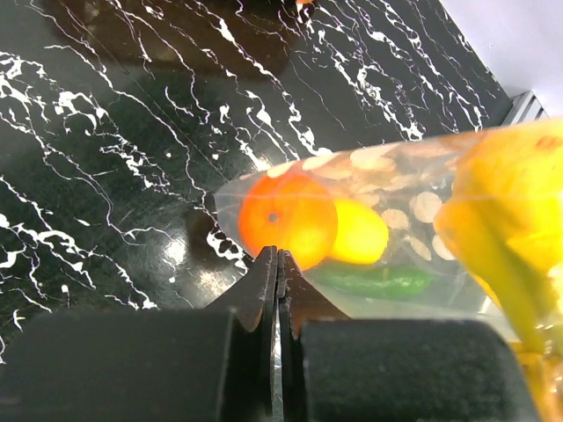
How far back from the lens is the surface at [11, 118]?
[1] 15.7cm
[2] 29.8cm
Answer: 2
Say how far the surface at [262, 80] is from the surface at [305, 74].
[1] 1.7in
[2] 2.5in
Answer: 2
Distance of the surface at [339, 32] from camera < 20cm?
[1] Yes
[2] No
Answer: 2
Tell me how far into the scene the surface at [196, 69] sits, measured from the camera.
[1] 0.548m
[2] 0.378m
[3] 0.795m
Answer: 2
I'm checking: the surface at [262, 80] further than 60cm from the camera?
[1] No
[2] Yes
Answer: 1
